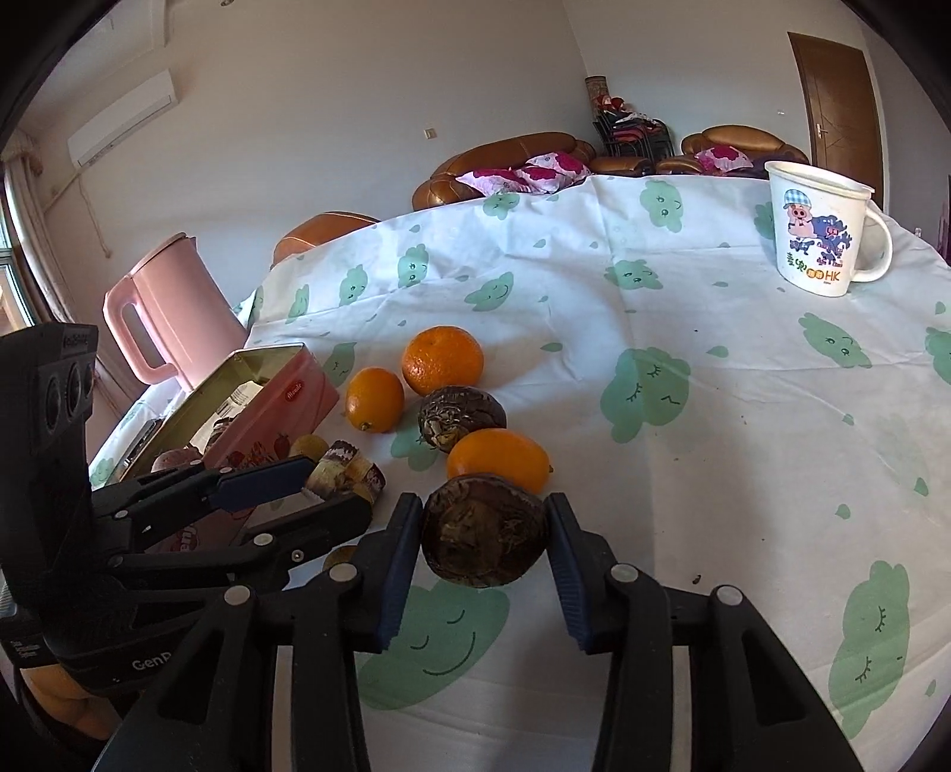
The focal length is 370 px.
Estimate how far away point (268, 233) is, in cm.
192.3
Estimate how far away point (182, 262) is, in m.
0.352
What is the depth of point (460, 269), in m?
0.372
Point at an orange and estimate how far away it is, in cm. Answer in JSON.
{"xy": [440, 357], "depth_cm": 19.9}
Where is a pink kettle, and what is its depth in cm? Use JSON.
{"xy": [183, 309], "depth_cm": 37.1}
